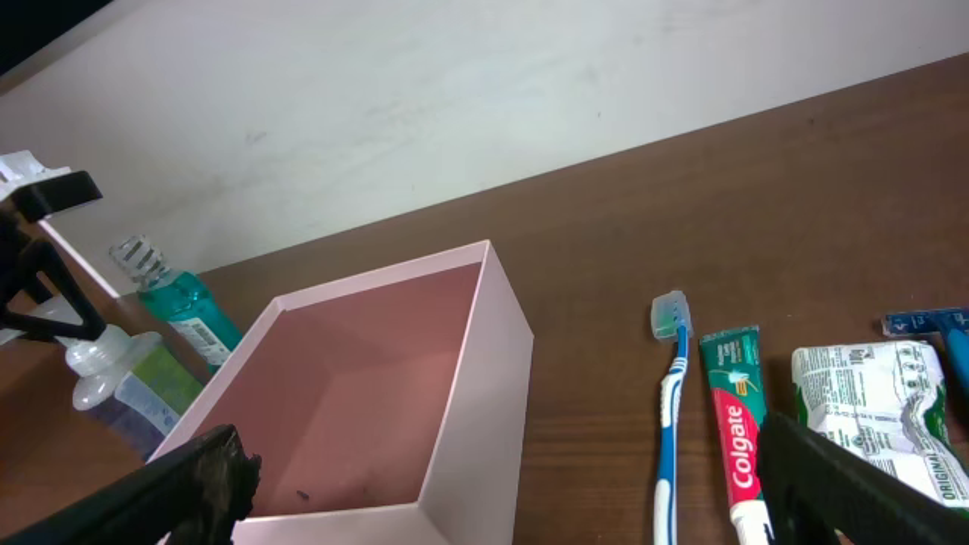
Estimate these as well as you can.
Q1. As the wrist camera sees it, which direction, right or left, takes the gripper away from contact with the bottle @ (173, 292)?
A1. right

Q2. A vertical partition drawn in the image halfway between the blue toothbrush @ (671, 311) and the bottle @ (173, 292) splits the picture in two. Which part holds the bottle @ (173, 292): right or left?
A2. left

